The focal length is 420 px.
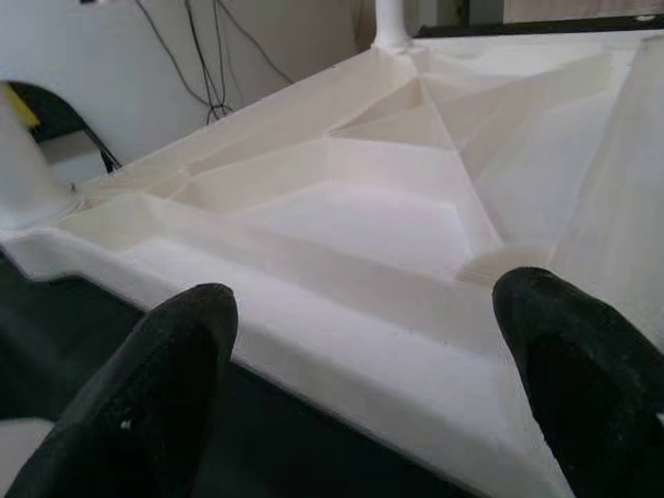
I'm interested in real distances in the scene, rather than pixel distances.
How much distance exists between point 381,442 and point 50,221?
22.1cm

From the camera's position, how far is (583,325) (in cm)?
7.1

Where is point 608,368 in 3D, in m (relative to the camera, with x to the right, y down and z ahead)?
(0.042, 0.019, 0.063)

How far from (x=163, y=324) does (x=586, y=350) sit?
0.07 metres

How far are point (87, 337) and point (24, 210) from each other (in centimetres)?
8.5

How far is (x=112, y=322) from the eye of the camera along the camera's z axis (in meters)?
0.22

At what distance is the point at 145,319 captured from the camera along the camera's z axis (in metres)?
0.08

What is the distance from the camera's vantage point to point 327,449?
5.48 inches

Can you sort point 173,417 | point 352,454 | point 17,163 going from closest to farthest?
1. point 173,417
2. point 352,454
3. point 17,163

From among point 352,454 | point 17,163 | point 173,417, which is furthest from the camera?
point 17,163

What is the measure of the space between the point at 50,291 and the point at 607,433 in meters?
0.28

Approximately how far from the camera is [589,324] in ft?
0.23

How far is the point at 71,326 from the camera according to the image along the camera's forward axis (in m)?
0.22

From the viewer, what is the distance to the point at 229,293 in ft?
0.32

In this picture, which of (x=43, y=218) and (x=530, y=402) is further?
(x=43, y=218)

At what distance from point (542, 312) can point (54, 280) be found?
0.880 feet

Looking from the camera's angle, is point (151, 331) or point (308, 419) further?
point (308, 419)

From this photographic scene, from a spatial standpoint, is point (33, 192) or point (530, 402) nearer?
point (530, 402)

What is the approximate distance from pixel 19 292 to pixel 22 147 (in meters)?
0.08

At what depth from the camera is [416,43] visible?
50.0 cm

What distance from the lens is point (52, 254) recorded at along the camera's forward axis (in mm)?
244

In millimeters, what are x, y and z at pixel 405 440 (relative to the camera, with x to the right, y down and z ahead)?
(24, 63, 135)

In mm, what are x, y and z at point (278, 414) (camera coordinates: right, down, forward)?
(-19, 61, 151)
